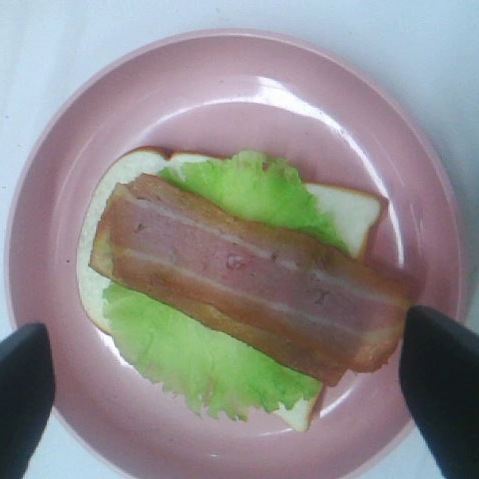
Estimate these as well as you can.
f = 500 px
Input: Say how far the tool tip is from the bacon strip at (x=289, y=294). (in inches) Digits only.
Output: 3.8
Input: Is the plate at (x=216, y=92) still farther away than 4 inches along the line the tool tip is pointing?
Output: yes
Input: In the camera on the hand, the plate is how much up or down from the gripper center line? (in inches) Digits only. Positive means down.
Output: -1.7
